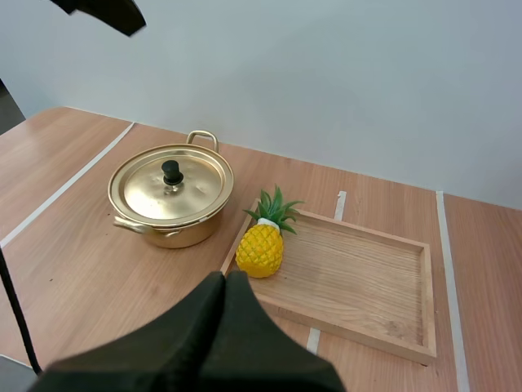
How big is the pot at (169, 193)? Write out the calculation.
Physical size ≈ 17.1 cm
Opposite edges: (114, 221), (232, 171)
Size in the image = √((232 - 114)² + (221 - 171)²) = 128 px
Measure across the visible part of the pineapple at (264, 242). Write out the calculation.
Physical size ≈ 12.4 cm
Opposite edges: (256, 277), (278, 187)
Size in the image = √((278 - 256)² + (277 - 187)²) = 93 px
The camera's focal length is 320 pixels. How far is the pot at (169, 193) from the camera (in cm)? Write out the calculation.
Depth = focal length · physical size / size in the image = 320 · 17.1 / 128 = 42.8 cm
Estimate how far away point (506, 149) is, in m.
0.470
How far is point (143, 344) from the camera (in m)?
0.061
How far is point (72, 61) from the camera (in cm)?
60.5
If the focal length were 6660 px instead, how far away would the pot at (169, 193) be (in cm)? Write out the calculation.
Depth = focal length · physical size / size in the image = 6660 · 17.1 / 128 = 889.7 cm
